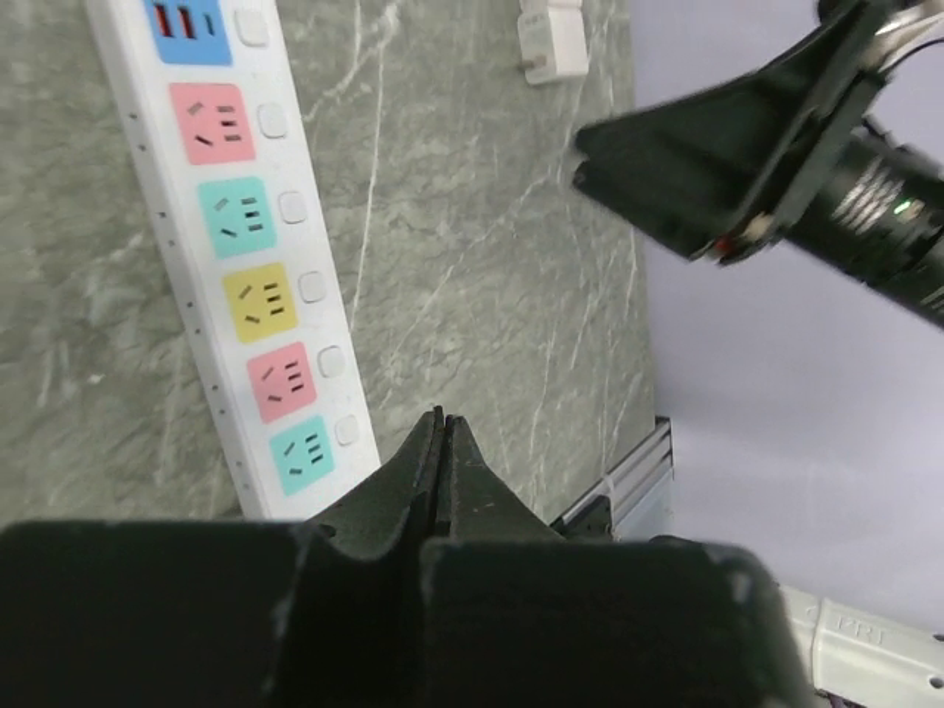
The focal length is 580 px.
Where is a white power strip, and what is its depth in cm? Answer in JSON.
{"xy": [198, 70], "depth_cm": 25.3}
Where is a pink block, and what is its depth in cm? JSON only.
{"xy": [211, 109], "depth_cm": 25.9}
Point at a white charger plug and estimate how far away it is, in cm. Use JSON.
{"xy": [552, 37], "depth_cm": 46.2}
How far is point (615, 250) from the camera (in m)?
0.631
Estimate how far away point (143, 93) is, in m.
0.238
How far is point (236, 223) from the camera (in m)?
0.272
